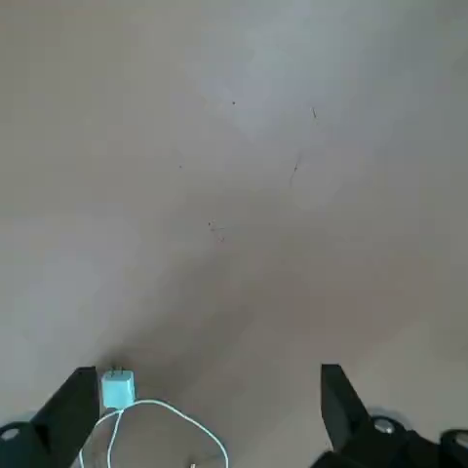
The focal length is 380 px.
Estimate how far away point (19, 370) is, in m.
0.55
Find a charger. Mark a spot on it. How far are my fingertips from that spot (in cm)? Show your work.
Where the fingertips would meet: pixel (212, 368), depth ≈ 15.6 cm
Charger: pixel (118, 382), depth ≈ 52.6 cm
Ahead = object depth − fingertip depth = 52.6 − 15.6 = 37.0 cm
Right of the fingertips ≈ -15.2 cm
Down from the fingertips ≈ 15.1 cm
Total distance = √(ahead² + right² + down²) = √(37.0² + (-15.2)² + 15.1²) = 42.8 cm
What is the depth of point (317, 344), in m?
0.54
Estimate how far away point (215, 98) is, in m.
0.46
